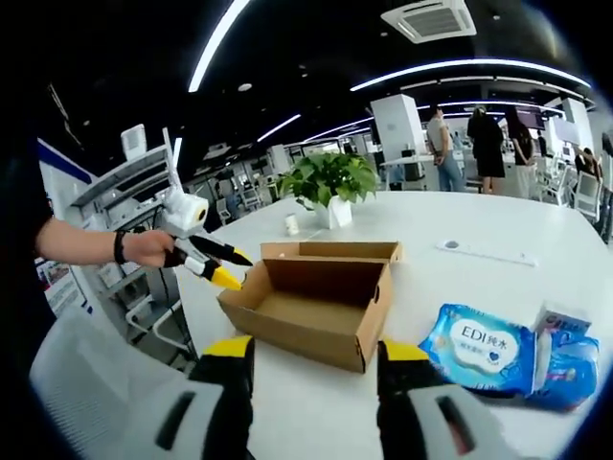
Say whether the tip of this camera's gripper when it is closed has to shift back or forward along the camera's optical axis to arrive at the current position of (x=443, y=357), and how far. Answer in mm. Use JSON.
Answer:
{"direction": "forward", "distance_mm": 53}

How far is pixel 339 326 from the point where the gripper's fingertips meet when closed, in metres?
0.221

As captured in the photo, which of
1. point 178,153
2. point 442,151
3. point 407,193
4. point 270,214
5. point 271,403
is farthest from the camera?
point 178,153

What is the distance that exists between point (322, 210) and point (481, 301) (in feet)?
2.058

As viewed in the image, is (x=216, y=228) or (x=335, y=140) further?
(x=335, y=140)

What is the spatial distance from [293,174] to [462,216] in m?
0.649

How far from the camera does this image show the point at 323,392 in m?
0.225

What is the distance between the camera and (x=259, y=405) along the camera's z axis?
217 millimetres

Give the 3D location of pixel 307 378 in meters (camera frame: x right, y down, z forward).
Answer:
(-0.011, 0.193, 0.253)

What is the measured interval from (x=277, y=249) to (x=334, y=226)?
336mm

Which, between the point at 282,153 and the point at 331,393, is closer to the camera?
the point at 331,393

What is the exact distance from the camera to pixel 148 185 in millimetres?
2498

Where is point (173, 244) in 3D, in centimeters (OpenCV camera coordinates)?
(-23.4, -0.4, 27.6)

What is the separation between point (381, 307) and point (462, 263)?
0.868 feet

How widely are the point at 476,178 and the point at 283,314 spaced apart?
3125 millimetres

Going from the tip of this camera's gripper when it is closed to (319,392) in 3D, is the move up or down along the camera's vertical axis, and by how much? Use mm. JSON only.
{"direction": "down", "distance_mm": 145}

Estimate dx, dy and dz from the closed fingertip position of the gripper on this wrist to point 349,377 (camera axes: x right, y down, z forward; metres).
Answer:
(0.036, 0.127, 0.111)

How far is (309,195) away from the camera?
726mm

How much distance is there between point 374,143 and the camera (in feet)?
17.521

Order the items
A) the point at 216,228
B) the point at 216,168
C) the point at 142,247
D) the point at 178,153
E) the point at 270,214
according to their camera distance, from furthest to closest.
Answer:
the point at 216,168 → the point at 178,153 → the point at 216,228 → the point at 270,214 → the point at 142,247

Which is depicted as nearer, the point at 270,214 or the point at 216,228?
the point at 270,214

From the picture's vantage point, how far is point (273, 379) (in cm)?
25.9

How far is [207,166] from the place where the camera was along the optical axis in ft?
16.817

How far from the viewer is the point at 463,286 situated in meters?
0.315

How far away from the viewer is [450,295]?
1.011 ft

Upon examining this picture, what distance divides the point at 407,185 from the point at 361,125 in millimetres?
2953

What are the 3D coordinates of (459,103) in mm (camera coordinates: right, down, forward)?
(4225, -4234, 3621)
